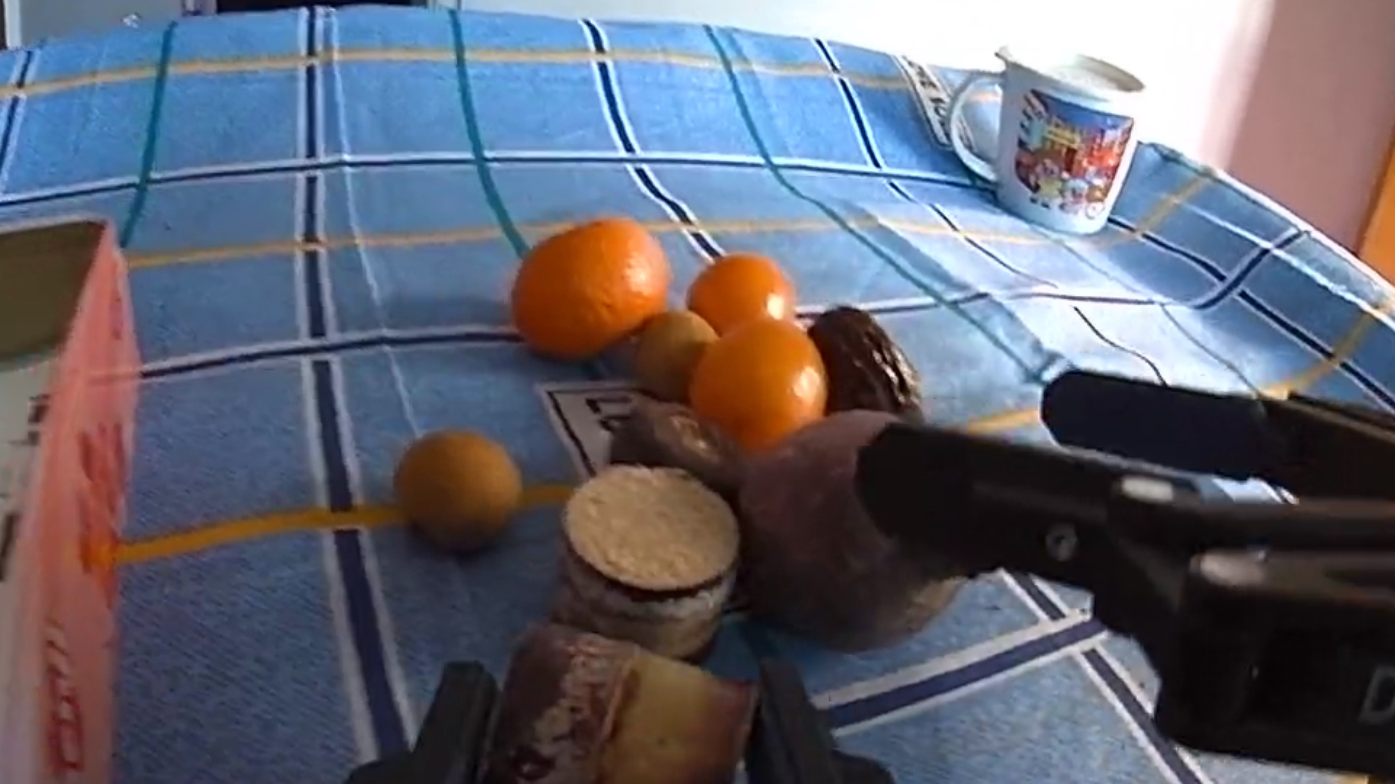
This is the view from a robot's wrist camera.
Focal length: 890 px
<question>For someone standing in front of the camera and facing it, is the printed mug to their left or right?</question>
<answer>left</answer>
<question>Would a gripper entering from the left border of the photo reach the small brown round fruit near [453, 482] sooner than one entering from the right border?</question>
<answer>yes</answer>
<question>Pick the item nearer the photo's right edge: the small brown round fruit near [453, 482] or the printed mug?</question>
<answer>the printed mug</answer>
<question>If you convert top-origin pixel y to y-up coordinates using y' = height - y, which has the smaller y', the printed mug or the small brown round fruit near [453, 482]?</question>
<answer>the small brown round fruit</answer>
